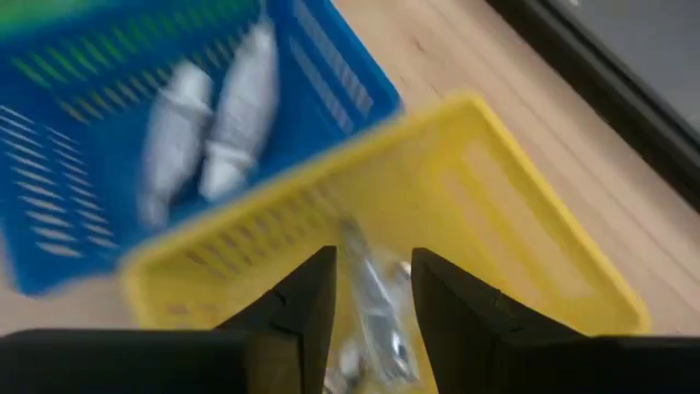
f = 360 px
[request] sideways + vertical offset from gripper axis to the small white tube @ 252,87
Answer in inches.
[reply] Left by 2.3 in; up by 1.8 in
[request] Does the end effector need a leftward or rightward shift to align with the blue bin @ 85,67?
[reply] Left
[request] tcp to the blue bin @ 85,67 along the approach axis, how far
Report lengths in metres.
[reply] 0.083 m
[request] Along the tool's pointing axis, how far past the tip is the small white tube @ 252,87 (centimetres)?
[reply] 9.3 cm
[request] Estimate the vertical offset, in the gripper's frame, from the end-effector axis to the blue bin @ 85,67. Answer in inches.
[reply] Up by 2.2 in
